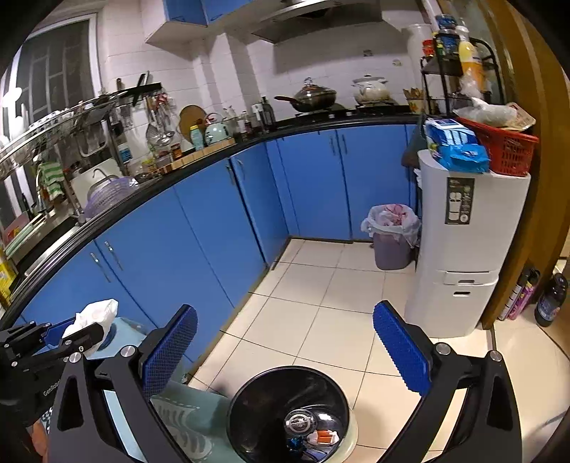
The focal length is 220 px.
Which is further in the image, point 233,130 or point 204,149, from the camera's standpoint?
point 233,130

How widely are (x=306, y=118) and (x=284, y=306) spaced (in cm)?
119.5

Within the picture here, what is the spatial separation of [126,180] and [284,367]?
0.893 m

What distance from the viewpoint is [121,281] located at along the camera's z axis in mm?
575

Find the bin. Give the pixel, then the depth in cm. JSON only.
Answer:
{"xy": [249, 410], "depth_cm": 36.6}

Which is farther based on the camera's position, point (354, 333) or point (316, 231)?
point (316, 231)

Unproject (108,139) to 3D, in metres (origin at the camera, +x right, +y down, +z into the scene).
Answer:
(-0.971, -0.567, 0.815)

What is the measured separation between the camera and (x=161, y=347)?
0.231ft

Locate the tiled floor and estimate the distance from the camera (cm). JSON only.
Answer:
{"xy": [321, 285], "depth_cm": 118.8}

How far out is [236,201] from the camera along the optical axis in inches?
43.26

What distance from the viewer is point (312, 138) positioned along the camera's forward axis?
44.26 inches

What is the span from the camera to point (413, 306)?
0.743 m

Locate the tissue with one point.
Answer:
(94, 313)

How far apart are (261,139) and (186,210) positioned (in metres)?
0.684

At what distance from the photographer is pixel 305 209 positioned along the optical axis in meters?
1.440

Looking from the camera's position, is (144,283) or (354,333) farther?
(354,333)

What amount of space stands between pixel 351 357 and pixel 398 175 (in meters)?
0.939

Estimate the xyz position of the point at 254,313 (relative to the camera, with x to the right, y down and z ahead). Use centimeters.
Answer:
(-16.4, 38.1, 112.7)

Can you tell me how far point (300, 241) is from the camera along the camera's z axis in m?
1.603

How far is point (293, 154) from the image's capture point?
4.049 feet
